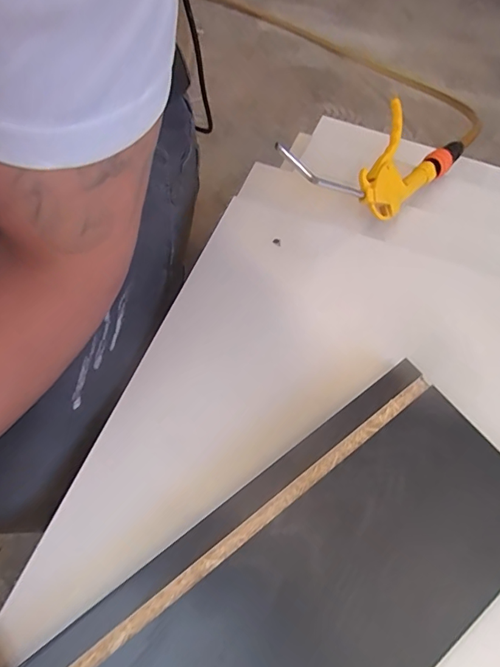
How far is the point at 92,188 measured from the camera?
0.237m

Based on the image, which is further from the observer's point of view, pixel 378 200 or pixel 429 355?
pixel 378 200

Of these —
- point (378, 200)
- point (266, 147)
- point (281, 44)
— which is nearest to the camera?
point (378, 200)

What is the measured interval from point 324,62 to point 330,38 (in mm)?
111

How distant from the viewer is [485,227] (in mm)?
439

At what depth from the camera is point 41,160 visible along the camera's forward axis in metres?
0.215

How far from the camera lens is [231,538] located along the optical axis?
0.297 meters

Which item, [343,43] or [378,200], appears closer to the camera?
[378,200]

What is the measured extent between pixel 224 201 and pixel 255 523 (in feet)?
2.029

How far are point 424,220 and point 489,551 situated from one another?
310 mm

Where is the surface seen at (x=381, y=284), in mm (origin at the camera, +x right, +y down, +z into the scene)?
(118, -43, 397)

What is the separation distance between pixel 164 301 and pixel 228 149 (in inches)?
21.41

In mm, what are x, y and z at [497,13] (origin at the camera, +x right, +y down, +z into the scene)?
(582, -747, 1049)

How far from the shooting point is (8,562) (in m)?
0.538

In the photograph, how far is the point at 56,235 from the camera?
0.250m

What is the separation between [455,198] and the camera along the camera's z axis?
0.487m

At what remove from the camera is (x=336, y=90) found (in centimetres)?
92.3

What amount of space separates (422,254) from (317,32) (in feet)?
2.791

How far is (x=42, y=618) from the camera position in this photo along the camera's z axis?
0.295 meters

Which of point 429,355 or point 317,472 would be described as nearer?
point 317,472

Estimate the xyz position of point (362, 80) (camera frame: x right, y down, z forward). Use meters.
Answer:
(0.234, -0.519, 0.935)

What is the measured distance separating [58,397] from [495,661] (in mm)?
343

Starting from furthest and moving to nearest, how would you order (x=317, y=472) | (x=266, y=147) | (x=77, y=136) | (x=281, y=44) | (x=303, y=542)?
(x=281, y=44) > (x=266, y=147) > (x=317, y=472) > (x=303, y=542) > (x=77, y=136)
